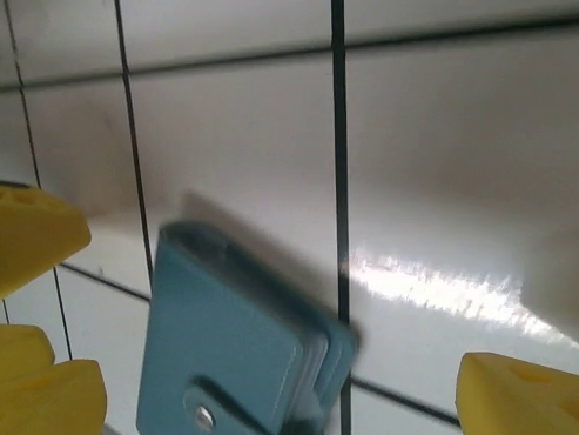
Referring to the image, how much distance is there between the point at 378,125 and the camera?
121 millimetres

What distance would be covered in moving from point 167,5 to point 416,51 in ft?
0.31

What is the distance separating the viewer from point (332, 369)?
0.14 metres

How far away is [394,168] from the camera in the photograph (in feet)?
0.40

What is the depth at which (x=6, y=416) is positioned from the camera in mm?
67

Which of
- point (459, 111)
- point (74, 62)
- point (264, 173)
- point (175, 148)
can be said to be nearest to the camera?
point (459, 111)

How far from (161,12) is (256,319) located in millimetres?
112

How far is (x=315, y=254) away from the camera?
0.14m

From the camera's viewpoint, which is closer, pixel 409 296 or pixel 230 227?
pixel 409 296

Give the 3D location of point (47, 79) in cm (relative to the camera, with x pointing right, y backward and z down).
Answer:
(-12.0, -22.3, -6.9)

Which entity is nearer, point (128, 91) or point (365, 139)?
point (365, 139)

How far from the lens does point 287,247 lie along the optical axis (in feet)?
0.50

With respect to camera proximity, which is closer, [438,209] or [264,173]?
[438,209]

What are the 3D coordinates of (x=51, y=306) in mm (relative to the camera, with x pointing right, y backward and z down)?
(-151, -287, 56)

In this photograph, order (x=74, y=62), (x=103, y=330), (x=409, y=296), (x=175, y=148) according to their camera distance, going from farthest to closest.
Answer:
(x=103, y=330), (x=74, y=62), (x=175, y=148), (x=409, y=296)

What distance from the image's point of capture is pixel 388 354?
5.40 inches

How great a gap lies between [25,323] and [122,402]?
4.87 inches

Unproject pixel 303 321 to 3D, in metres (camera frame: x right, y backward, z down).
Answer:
(0.004, -0.140, 0.031)

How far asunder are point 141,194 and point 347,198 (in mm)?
101

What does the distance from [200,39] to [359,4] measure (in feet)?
0.20

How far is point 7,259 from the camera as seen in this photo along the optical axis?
19.4 centimetres

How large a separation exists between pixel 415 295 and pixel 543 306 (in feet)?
0.10

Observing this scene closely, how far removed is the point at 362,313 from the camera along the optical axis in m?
0.14
